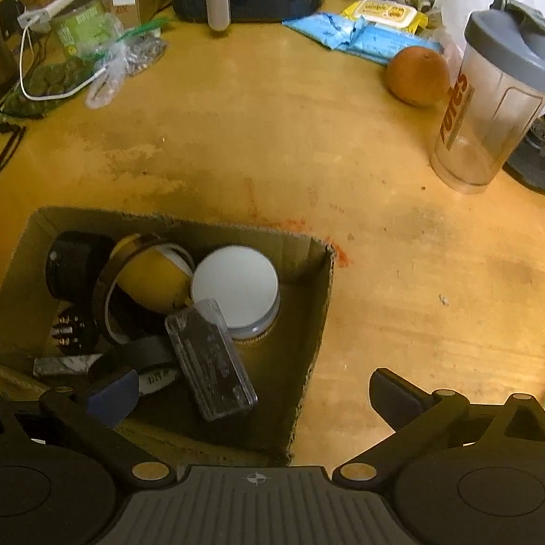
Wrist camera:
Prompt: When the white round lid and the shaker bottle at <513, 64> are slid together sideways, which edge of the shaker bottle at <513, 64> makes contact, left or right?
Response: left

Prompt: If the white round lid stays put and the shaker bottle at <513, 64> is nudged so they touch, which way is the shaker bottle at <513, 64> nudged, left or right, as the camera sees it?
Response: left

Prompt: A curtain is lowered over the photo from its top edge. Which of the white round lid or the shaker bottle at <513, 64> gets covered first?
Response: the shaker bottle

